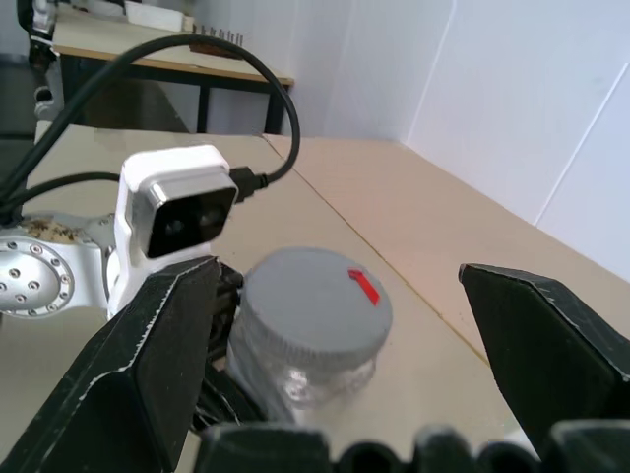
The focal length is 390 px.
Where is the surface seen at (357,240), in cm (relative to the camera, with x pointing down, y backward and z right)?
(0.9, -52.5, 6.3)

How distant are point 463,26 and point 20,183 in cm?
86.0

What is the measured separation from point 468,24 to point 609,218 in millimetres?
467

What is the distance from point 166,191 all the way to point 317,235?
36.6 centimetres

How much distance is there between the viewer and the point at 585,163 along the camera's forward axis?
626mm

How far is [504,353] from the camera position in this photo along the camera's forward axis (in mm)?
82

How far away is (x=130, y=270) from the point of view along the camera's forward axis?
0.619 feet

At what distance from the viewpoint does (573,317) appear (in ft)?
0.216

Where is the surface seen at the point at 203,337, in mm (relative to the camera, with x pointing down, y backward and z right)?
(23, -87, -24)

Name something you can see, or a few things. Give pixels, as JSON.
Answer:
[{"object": "grey lid", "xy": [310, 301]}]

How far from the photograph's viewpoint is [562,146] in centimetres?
65.4

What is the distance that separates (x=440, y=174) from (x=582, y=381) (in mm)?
863

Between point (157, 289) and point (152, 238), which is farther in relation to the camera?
point (152, 238)

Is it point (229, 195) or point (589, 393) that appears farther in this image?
point (229, 195)

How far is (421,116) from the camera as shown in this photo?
0.903m

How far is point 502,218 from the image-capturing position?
72.1cm

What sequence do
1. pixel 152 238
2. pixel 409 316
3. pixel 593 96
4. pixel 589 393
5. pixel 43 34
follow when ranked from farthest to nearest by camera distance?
pixel 43 34 → pixel 593 96 → pixel 409 316 → pixel 152 238 → pixel 589 393

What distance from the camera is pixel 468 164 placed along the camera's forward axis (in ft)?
2.657
